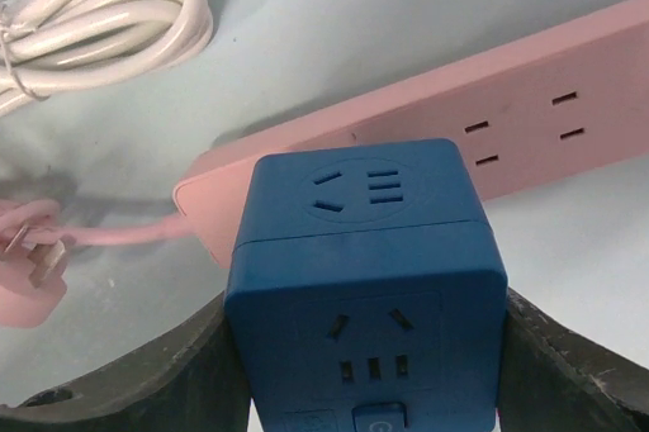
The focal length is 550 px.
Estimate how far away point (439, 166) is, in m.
0.143
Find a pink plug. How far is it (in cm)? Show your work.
Position in the image: (10, 285)
Edges: (1, 323), (23, 230)
Size in the image = √((23 − 1)² + (323 − 230)²) = 96 px
Real size ≈ 3.7 cm
Depth = focal length × real size ÷ size in the image = 550 × 3.7 ÷ 96 = 21.2 cm
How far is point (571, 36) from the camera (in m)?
0.171
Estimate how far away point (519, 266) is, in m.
0.221
